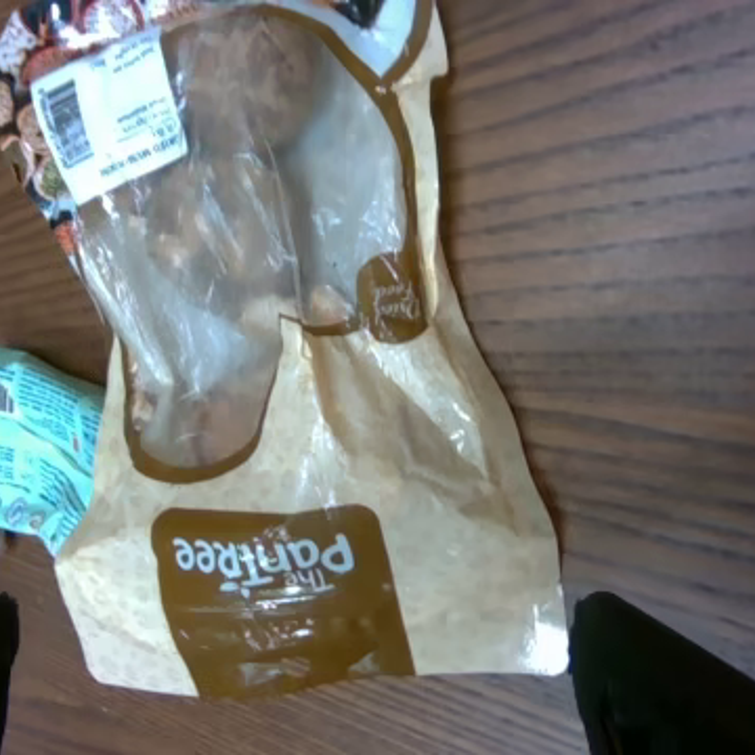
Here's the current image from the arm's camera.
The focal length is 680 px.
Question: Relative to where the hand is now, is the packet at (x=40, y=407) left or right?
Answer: left

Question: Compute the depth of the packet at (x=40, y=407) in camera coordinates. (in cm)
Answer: 26.3 cm

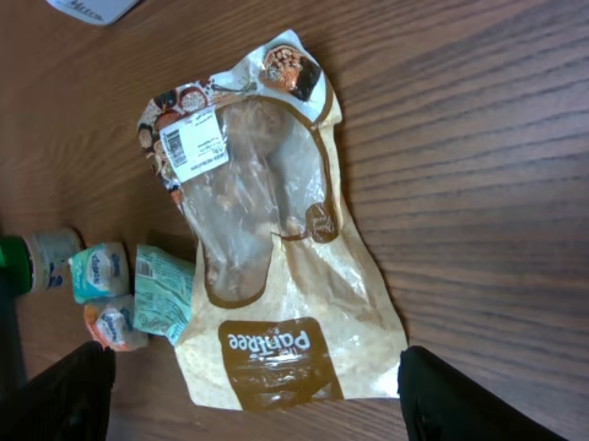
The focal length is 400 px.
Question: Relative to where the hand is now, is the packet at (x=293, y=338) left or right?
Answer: right

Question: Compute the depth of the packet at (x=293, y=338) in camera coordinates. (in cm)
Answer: 22.8 cm

